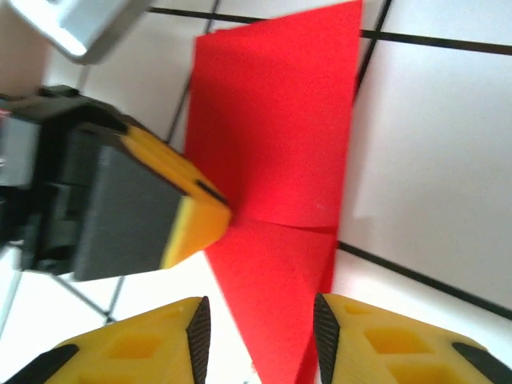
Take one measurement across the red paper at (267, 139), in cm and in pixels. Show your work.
Real size ~ 10.8 cm
Endpoints: (261, 220), (278, 19)
Apparent size = sqrt((278 - 261)**2 + (220 - 19)**2) = 202 px
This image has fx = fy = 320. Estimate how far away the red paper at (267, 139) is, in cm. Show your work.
Depth = focal length * real size / apparent size = 320 * 10.8 / 202 = 17.1 cm
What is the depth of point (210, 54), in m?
0.19
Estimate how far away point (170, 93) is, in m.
0.20
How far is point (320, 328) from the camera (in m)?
0.09
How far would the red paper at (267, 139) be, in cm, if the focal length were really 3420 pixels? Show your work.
Depth = focal length * real size / apparent size = 3420 * 10.8 / 202 = 182.9 cm
